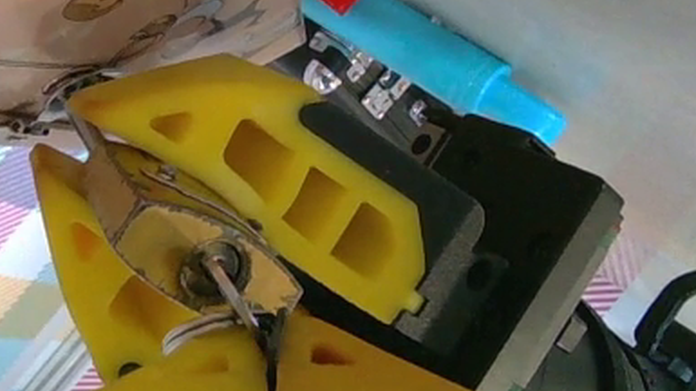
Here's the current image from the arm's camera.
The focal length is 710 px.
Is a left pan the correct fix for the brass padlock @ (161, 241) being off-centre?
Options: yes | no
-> yes
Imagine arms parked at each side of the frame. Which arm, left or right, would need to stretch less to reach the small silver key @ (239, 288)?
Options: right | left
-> left
